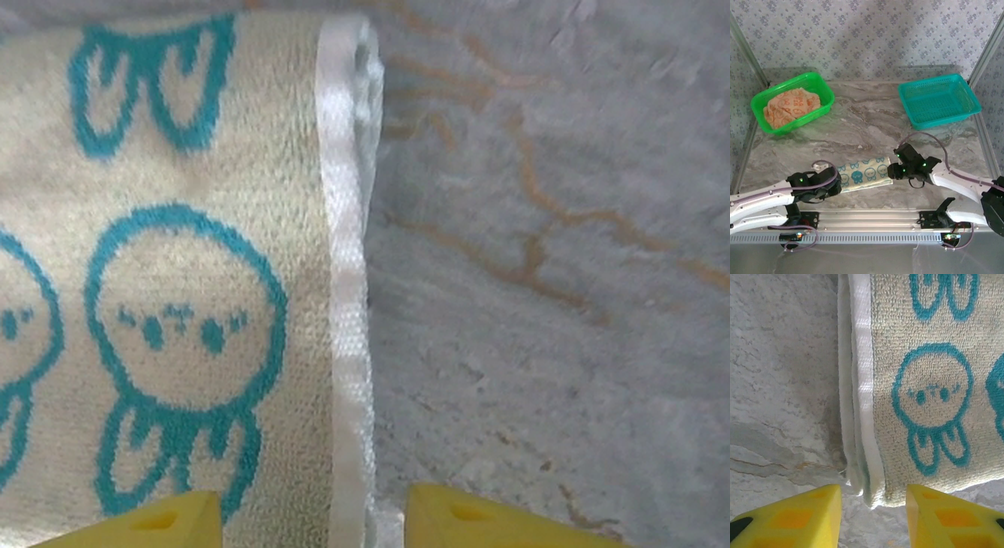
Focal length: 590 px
Question: Is it a move to the right to line the TCP up with the cream towel at pixel x=97, y=279? True or false?
Answer: false

Question: would 6.2 cm of forward travel leave the gripper short of the cream towel at pixel x=97, y=279
True or false?
Answer: false

